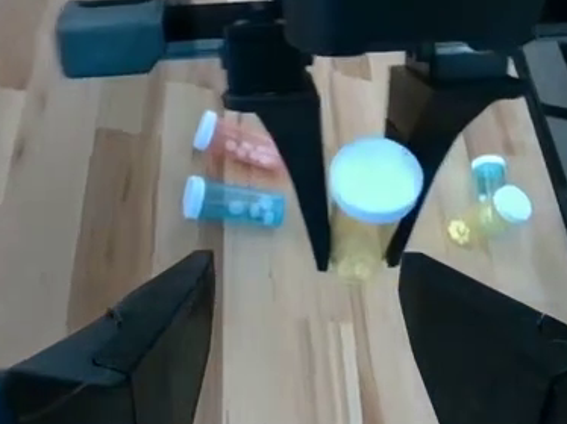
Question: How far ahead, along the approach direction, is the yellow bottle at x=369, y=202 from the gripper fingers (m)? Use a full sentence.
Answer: The yellow bottle at x=369, y=202 lies ahead of the gripper tips, along the gripper axis, by 0.031 m.

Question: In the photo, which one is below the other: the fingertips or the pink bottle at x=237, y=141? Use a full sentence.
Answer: In the photo, the fingertips are below the pink bottle at x=237, y=141.

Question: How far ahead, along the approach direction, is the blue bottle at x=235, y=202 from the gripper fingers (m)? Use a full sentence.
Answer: The blue bottle at x=235, y=202 lies ahead of the gripper tips, along the gripper axis, by 0.197 m.

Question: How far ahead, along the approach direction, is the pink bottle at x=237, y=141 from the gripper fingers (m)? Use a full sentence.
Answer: The pink bottle at x=237, y=141 lies ahead of the gripper tips, along the gripper axis, by 0.245 m.

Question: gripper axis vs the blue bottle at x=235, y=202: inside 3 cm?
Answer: Nope.

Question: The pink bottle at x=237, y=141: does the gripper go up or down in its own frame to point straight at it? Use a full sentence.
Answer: In the tool frame, pointing straight at the pink bottle at x=237, y=141 requires the gripper to move down.

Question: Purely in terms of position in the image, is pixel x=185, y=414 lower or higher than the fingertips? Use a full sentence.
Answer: Pixel x=185, y=414 is lower in the image.

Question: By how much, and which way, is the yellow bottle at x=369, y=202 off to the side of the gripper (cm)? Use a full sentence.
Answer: To be in line with the yellow bottle at x=369, y=202, the fingertips should slide 1.7 cm to the right.

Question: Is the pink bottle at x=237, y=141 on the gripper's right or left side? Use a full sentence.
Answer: To center on the pink bottle at x=237, y=141, the arm must translate left.

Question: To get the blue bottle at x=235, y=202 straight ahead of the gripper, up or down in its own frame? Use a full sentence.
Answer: To aim directly at the blue bottle at x=235, y=202, the end effector must shift, in its own frame, down.

